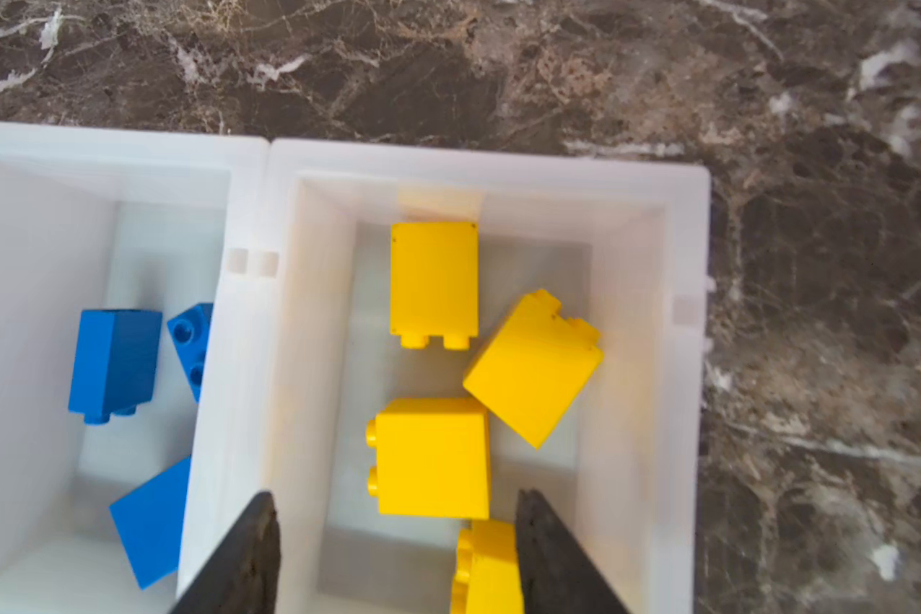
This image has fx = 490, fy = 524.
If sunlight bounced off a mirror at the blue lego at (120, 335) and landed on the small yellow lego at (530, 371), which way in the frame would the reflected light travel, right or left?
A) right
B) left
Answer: A)
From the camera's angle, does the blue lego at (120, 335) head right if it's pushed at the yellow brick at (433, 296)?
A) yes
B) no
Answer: A)
